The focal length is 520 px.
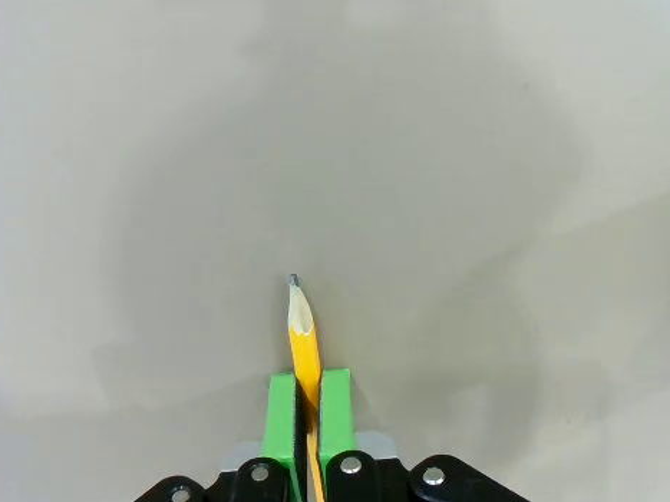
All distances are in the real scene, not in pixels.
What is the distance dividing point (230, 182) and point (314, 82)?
0.03 metres

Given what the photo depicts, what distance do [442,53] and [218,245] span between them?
79mm

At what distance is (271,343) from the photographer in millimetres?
152

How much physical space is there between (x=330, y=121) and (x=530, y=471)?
149 millimetres

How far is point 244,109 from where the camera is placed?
12.8 centimetres

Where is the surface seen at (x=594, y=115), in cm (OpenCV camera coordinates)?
(7.4, -3.8, 13.2)

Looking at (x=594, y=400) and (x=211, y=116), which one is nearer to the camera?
(x=211, y=116)

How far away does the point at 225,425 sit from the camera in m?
0.16

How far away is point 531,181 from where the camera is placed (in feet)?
0.45

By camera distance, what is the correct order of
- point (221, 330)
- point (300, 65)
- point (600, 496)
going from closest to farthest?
point (300, 65) < point (221, 330) < point (600, 496)

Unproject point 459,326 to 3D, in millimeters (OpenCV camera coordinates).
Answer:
(38, 23, 153)

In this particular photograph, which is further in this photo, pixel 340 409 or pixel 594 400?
pixel 594 400

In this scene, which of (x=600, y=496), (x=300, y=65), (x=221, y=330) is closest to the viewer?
(x=300, y=65)

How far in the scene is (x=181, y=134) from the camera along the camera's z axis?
129mm

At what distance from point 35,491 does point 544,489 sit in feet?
0.69

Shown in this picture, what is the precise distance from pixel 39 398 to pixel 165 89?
0.12 m

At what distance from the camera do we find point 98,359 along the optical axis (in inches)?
5.96

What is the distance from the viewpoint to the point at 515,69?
0.13 meters

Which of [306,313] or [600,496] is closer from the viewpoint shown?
[306,313]

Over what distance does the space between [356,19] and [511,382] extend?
121 mm

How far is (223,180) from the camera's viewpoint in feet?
0.44

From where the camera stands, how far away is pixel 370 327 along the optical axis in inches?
5.98

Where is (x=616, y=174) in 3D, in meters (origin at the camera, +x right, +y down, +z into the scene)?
(0.084, -0.023, 0.139)
